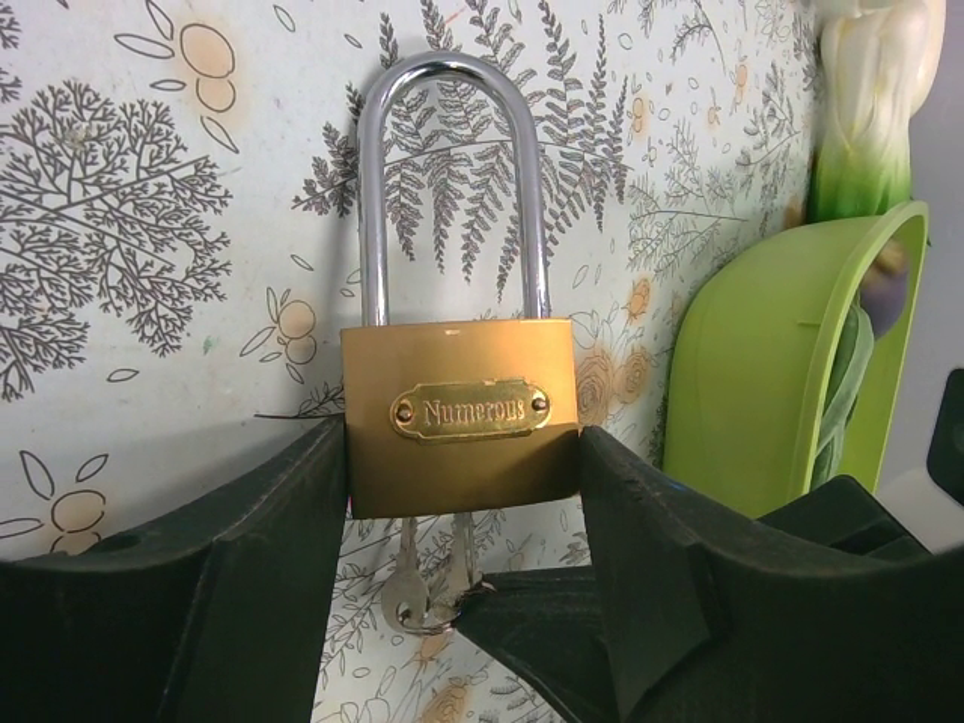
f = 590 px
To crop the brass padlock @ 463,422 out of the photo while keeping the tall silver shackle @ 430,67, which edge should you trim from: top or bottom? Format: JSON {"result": "bottom"}
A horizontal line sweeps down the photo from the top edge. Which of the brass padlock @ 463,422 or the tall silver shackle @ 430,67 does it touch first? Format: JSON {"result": "the tall silver shackle"}
